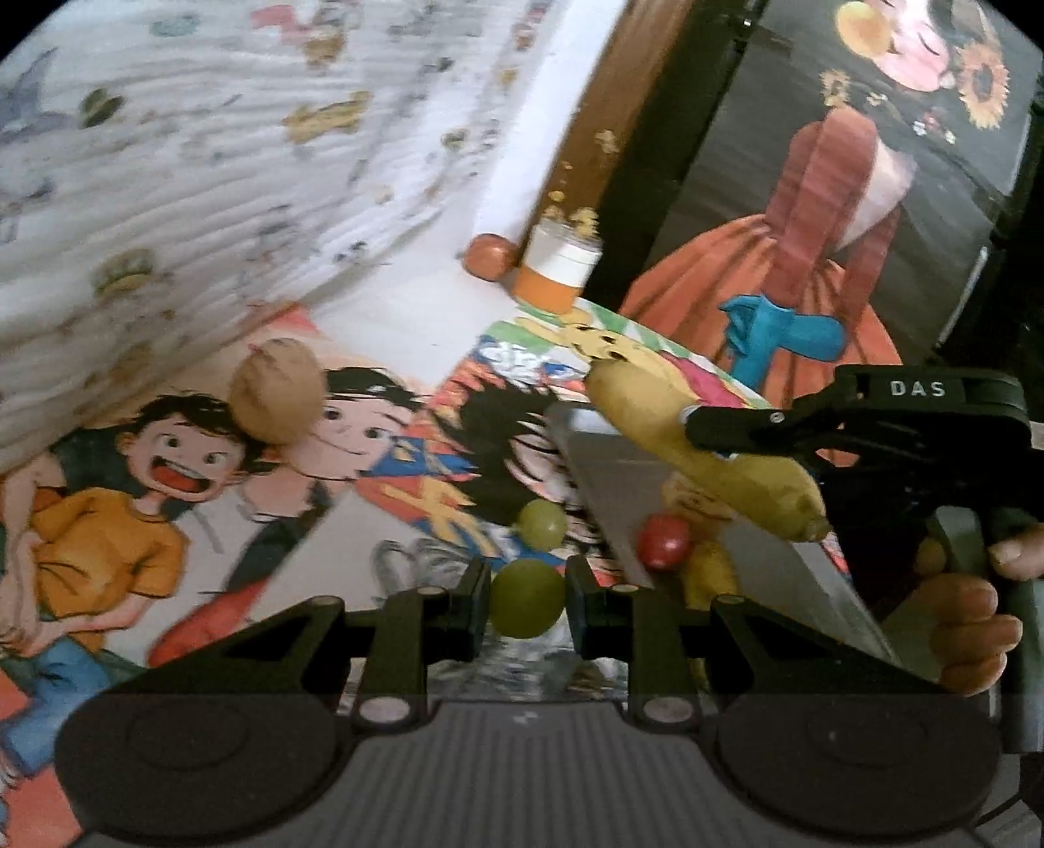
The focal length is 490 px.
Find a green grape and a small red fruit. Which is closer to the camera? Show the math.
Green grape: pixel (527, 599), depth ≈ 13.9 cm
Small red fruit: pixel (664, 542), depth ≈ 25.8 cm
Depths: 13.9 < 25.8
Closer: green grape
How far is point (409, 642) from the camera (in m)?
0.080
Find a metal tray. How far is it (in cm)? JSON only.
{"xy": [751, 555], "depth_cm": 31.0}
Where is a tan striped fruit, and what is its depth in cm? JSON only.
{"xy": [279, 402], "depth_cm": 20.4}
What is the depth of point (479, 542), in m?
0.232
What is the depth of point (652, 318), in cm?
83.7
